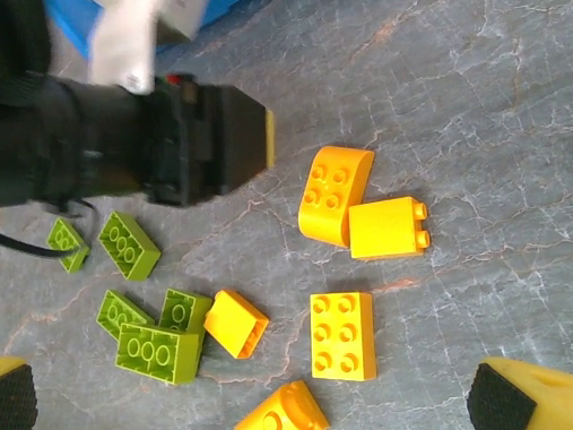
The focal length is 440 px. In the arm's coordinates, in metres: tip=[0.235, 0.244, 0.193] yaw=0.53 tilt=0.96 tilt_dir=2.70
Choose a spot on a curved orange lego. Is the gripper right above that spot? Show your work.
Curved orange lego: at (337, 191)
Going straight down, the gripper lands at: (468, 355)
Error right in the picture ~ -0.058 m
Error up in the picture ~ 0.097 m
Picture right, in the arm's axes = (cos(yaw), sin(yaw)) = (cos(0.53), sin(0.53)) = (0.863, 0.506)
Picture up, in the arm's axes = (-sin(yaw), cos(yaw)) = (-0.506, 0.863)
Move = error right * picture right + error up * picture up = -0.058 * (0.863, 0.506) + 0.097 * (-0.506, 0.863) = (-0.099, 0.054) m
Target = tip + move = (0.235, 0.244) + (-0.099, 0.054) = (0.136, 0.298) m
Length of the move = sqrt((-0.099)**2 + 0.054**2) = 0.113 m
Lined up (within 0.02 m)? 0.113 >= 0.02, so no
